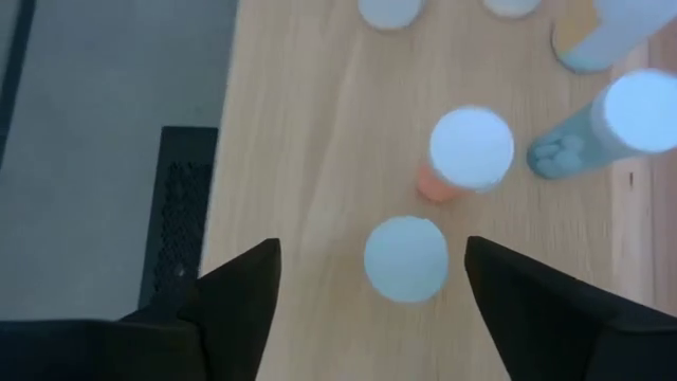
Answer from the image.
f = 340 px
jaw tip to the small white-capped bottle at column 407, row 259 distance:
1.2 cm
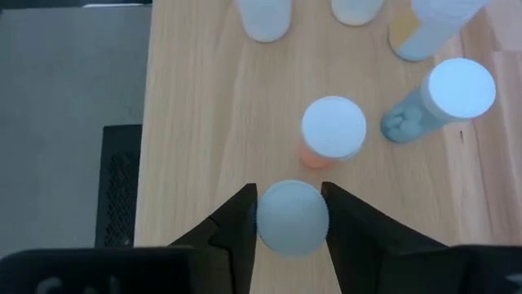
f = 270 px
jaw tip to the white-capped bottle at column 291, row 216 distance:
2.0 cm
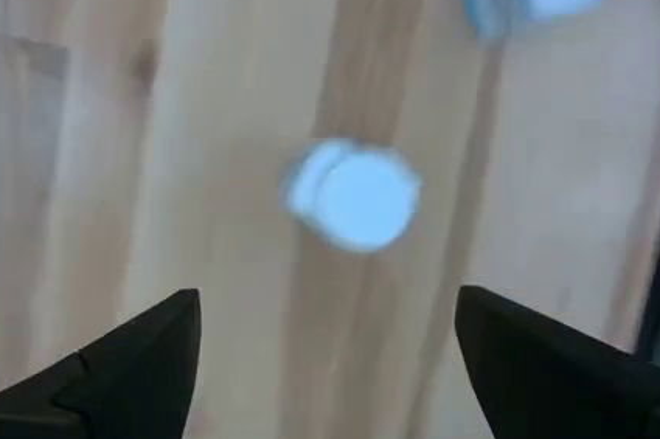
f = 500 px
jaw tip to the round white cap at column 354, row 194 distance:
9.8 cm
